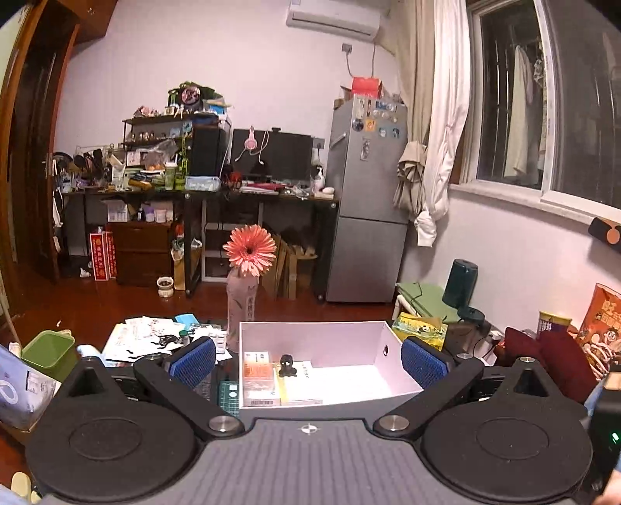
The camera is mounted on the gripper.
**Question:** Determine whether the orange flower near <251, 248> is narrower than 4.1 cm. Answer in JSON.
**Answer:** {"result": false}

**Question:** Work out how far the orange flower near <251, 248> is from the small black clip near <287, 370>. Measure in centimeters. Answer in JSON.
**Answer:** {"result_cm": 23.7}

